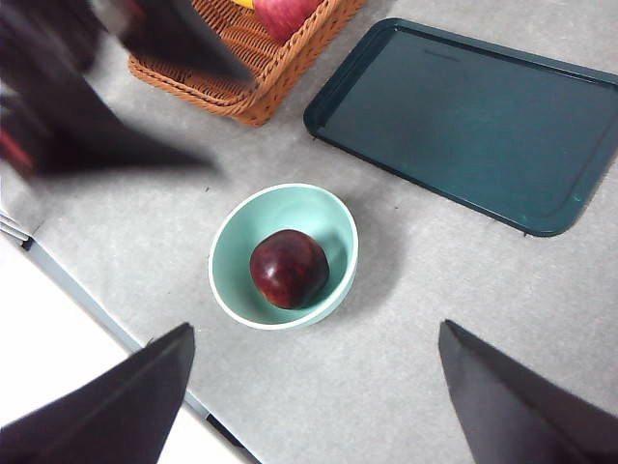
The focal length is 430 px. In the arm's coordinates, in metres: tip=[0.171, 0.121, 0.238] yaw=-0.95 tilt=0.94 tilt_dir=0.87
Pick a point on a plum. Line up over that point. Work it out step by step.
Plum: at (288, 268)
Going straight down, the gripper lands at: (414, 426)
Gap right in the image: about -0.074 m
Gap up in the image: about 0.102 m
Image right, in the arm's axes = (cos(yaw), sin(yaw)) = (cos(-0.95), sin(-0.95)) = (0.582, -0.813)
Image up, in the arm's axes = (-sin(yaw), cos(yaw)) = (0.813, 0.582)
Move = gap right * image right + gap up * image up = -0.074 * (0.582, -0.813) + 0.102 * (0.813, 0.582) = (0.040, 0.120) m
Goal = tip + move = (0.171, 0.121) + (0.040, 0.120) = (0.211, 0.241) m
Length of the move = sqrt(0.040^2 + 0.120^2) = 0.126 m
Already lined up (within 0.02 m)? 0.126 >= 0.02, so no
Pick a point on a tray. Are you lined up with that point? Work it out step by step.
Tray: at (463, 116)
Going straight down, the gripper lands at: (414, 426)
Gap right in the image: about 0.072 m
Gap up in the image: about 0.257 m
Image right, in the arm's axes = (cos(yaw), sin(yaw)) = (cos(-0.95), sin(-0.95)) = (0.582, -0.813)
Image up, in the arm's axes = (-sin(yaw), cos(yaw)) = (0.813, 0.582)
Move = gap right * image right + gap up * image up = 0.072 * (0.582, -0.813) + 0.257 * (0.813, 0.582) = (0.251, 0.091) m
Goal = tip + move = (0.171, 0.121) + (0.251, 0.091) = (0.422, 0.212) m
Length of the move = sqrt(0.251^2 + 0.091^2) = 0.267 m
Lined up (within 0.02 m)? 0.267 >= 0.02, so no
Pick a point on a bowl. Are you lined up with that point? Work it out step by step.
Bowl: at (281, 207)
Going straight down, the gripper lands at: (414, 426)
Gap right in the image: about -0.092 m
Gap up in the image: about 0.171 m
Image right, in the arm's axes = (cos(yaw), sin(yaw)) = (cos(-0.95), sin(-0.95)) = (0.582, -0.813)
Image up, in the arm's axes = (-sin(yaw), cos(yaw)) = (0.813, 0.582)
Move = gap right * image right + gap up * image up = -0.092 * (0.582, -0.813) + 0.171 * (0.813, 0.582) = (0.085, 0.174) m
Goal = tip + move = (0.171, 0.121) + (0.085, 0.174) = (0.256, 0.295) m
Length of the move = sqrt(0.085^2 + 0.174^2) = 0.194 m
Lined up (within 0.02 m)? 0.194 >= 0.02, so no
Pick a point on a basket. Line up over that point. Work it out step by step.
Basket: at (274, 84)
Going straight down, the gripper lands at: (414, 426)
Gap right in the image: about -0.098 m
Gap up in the image: about 0.306 m
Image right, in the arm's axes = (cos(yaw), sin(yaw)) = (cos(-0.95), sin(-0.95)) = (0.582, -0.813)
Image up, in the arm's axes = (-sin(yaw), cos(yaw)) = (0.813, 0.582)
Move = gap right * image right + gap up * image up = -0.098 * (0.582, -0.813) + 0.306 * (0.813, 0.582) = (0.192, 0.258) m
Goal = tip + move = (0.171, 0.121) + (0.192, 0.258) = (0.363, 0.379) m
Length of the move = sqrt(0.192^2 + 0.258^2) = 0.322 m
Already lined up (within 0.02 m)? 0.322 >= 0.02, so no
